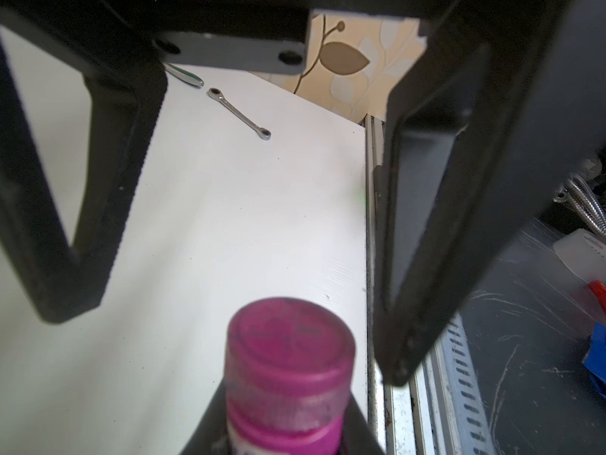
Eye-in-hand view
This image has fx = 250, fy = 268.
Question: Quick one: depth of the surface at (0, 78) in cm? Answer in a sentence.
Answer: It's roughly 4.5 cm from the lens.

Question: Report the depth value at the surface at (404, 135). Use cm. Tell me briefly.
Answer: Approximately 8.2 cm.

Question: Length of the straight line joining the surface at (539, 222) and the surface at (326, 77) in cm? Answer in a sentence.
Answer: It comes to 56.6 cm.

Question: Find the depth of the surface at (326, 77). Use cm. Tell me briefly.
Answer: About 59.2 cm.

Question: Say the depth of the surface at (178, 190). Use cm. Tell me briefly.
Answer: Looks like 28.7 cm.

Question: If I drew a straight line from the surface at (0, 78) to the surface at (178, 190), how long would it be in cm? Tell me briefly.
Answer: Roughly 25.7 cm in a straight line.

